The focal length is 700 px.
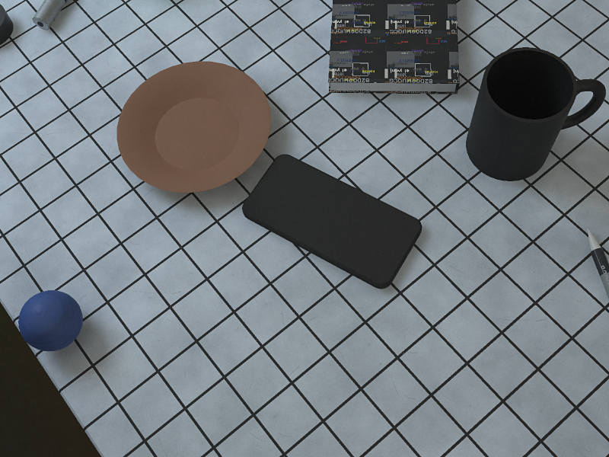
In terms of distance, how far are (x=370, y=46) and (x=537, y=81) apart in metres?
0.163

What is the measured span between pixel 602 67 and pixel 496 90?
13.2 cm

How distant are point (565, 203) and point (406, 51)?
204 mm

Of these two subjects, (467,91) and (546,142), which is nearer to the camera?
(546,142)

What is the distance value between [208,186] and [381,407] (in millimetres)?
237

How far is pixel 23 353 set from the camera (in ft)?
4.115

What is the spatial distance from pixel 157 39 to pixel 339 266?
0.313 m

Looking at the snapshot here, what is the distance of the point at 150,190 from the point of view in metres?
0.638

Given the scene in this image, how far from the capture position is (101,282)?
23.71 inches

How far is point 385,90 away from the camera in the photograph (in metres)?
0.666

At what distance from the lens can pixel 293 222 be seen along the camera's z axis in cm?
60.6

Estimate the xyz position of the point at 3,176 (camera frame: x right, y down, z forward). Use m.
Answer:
(-0.282, -0.049, 0.654)

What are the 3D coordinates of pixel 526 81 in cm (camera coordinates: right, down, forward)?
(19.0, -12.6, 59.9)

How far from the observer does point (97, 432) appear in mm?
548

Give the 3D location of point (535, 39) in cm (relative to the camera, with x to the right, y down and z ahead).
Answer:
(22.6, -18.5, 68.3)

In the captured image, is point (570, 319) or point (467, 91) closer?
point (570, 319)

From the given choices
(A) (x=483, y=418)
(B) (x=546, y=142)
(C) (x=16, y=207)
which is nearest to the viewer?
(A) (x=483, y=418)

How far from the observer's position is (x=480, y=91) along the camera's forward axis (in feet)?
1.847

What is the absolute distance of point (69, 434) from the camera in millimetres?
1143

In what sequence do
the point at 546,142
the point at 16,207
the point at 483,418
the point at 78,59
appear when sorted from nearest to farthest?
1. the point at 483,418
2. the point at 546,142
3. the point at 16,207
4. the point at 78,59

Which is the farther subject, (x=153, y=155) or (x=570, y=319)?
(x=153, y=155)

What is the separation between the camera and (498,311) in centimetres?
56.9

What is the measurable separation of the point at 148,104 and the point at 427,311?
32.4 centimetres
